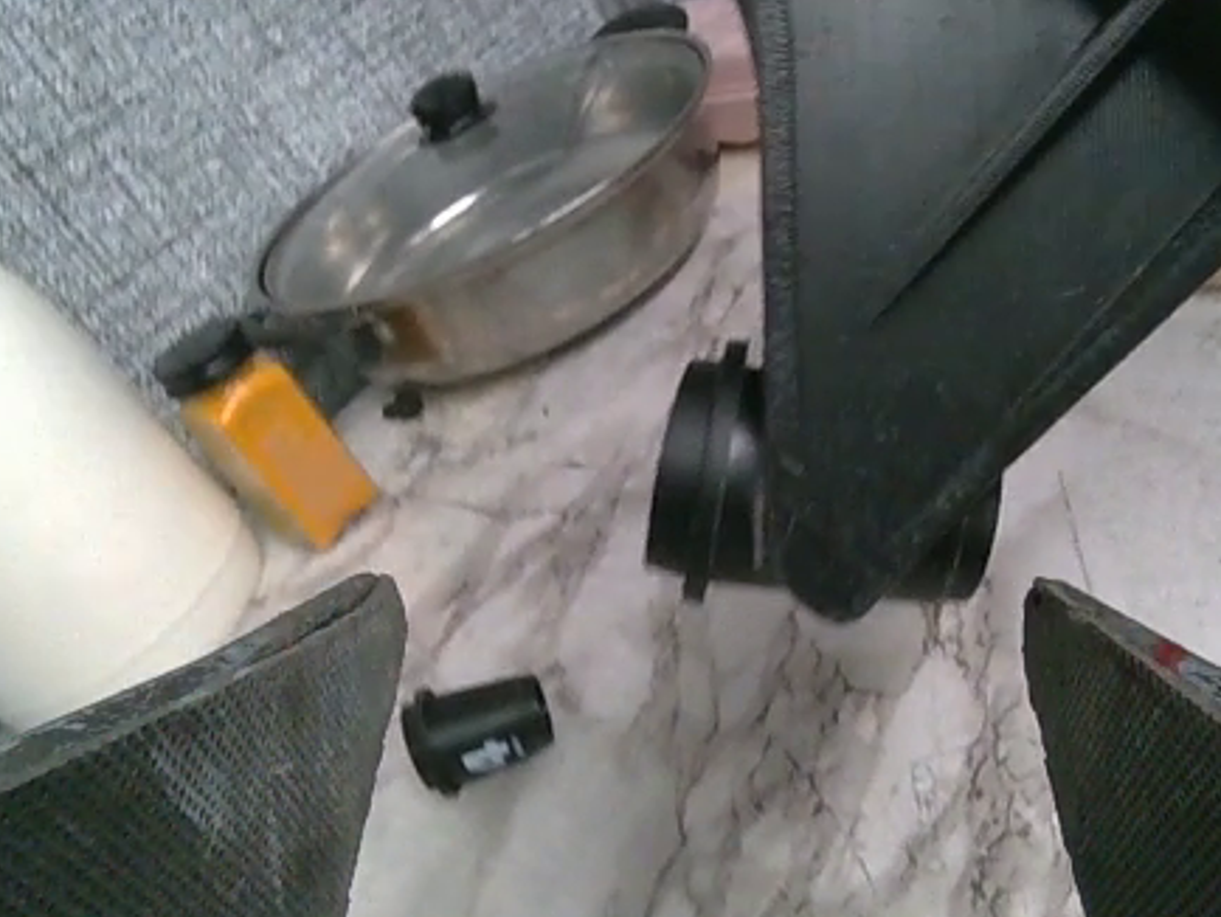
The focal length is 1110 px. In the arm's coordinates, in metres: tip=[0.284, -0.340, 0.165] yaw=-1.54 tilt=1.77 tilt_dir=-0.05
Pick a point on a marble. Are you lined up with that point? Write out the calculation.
Marble: at (772, 898)
Where the gripper would land if lowered straight down: (673, 600)
Gap right in the picture: about -0.041 m, after correcting for the viewing angle (in raw pixels, the point is right of the landing spot)
Gap up in the picture: about 0.054 m, after correcting for the viewing angle (in raw pixels, the point is below the landing spot)
Picture right, in the arm's axes = (cos(yaw), sin(yaw)) = (cos(-1.54), sin(-1.54)) = (0.031, -1.000)
Picture up, in the arm's axes = (-sin(yaw), cos(yaw)) = (1.000, 0.031)
Move = gap right * picture right + gap up * picture up = -0.041 * (0.031, -1.000) + 0.054 * (1.000, 0.031) = (0.053, 0.043) m
Goal = tip + move = (0.284, -0.340) + (0.053, 0.043) = (0.337, -0.297) m
Length of the move = sqrt(0.053^2 + 0.043^2) = 0.068 m
Lined up (within 0.02 m)? 0.068 >= 0.02, so no
